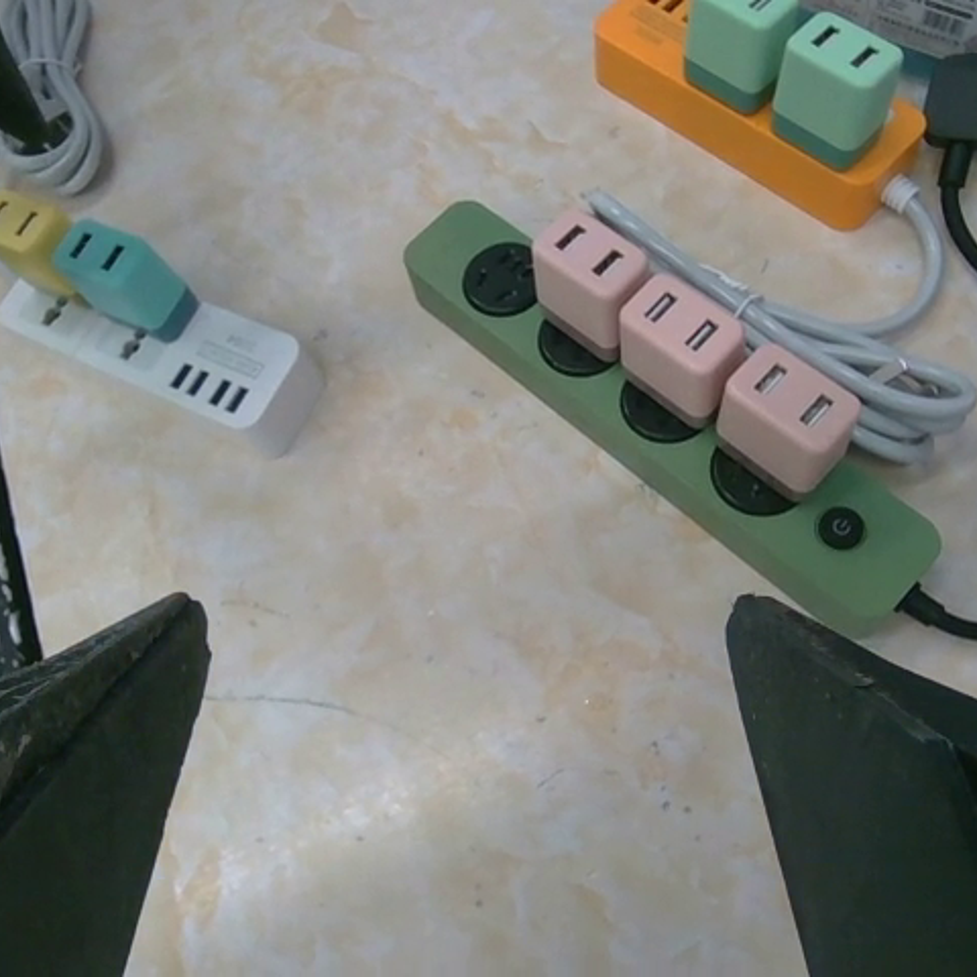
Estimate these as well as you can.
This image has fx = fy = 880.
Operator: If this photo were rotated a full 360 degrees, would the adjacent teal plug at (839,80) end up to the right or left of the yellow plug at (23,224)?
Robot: right
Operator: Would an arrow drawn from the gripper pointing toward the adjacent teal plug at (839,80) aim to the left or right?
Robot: right
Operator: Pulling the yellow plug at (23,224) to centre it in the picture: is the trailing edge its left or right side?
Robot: left
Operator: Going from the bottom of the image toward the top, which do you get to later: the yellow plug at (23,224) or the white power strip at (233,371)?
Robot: the yellow plug
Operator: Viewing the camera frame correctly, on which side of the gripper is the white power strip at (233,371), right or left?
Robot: left
